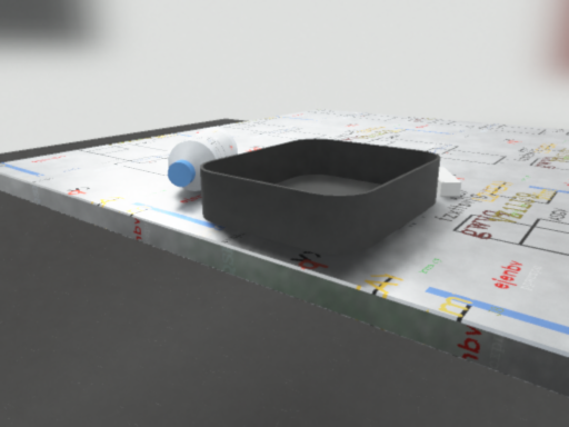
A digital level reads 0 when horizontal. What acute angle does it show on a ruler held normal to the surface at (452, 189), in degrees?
0 degrees
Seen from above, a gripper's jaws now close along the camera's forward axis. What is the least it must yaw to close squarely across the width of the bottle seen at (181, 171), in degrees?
81 degrees
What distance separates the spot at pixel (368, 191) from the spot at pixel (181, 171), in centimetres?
23.9 centimeters
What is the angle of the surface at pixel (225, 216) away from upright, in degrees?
0 degrees
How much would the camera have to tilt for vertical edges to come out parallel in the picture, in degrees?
19 degrees
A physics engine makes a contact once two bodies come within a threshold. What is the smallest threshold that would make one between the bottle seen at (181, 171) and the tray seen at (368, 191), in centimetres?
3.1 centimeters
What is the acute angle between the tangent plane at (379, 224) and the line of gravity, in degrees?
0 degrees
